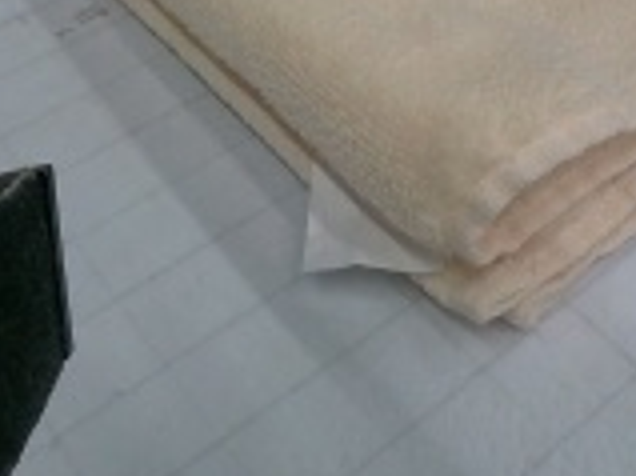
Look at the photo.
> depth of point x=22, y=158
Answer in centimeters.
20.2 centimetres
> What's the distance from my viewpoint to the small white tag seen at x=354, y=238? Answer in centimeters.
17.7 centimetres
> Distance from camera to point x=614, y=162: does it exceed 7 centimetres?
yes
